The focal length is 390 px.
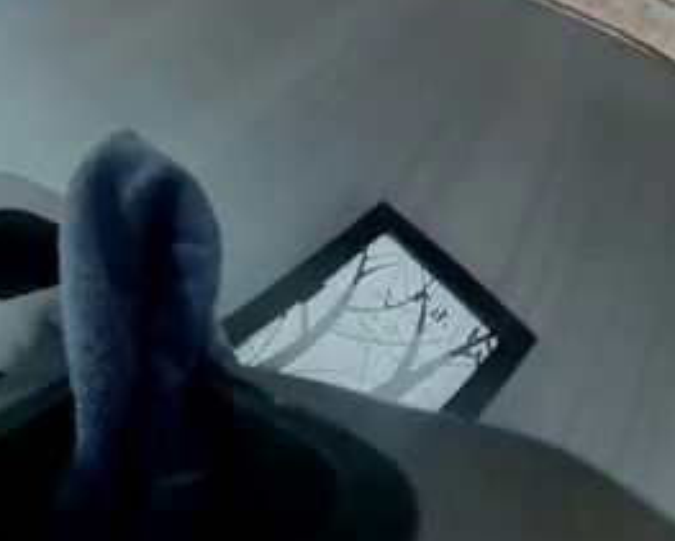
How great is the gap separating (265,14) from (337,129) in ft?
0.62

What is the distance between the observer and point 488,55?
0.36 metres

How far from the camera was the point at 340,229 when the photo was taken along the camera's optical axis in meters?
0.25

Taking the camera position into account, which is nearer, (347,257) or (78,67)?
(347,257)

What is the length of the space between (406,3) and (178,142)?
0.31 meters

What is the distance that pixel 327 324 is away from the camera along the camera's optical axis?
0.21 m

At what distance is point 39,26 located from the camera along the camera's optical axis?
324 mm

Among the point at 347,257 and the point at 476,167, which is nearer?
the point at 347,257

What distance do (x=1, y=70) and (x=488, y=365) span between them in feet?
1.70

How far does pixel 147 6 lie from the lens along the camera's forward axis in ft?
1.16

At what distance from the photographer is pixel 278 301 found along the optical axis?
21.2cm

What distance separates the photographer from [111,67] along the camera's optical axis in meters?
0.30

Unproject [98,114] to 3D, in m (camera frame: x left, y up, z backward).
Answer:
(0.194, 0.131, -0.266)

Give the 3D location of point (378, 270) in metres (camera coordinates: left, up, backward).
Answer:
(-0.022, 0.000, -0.228)

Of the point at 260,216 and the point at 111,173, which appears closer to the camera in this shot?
the point at 111,173

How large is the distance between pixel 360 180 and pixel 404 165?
3.5 centimetres

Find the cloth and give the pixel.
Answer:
[132,273]

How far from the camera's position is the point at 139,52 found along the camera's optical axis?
31.0 cm
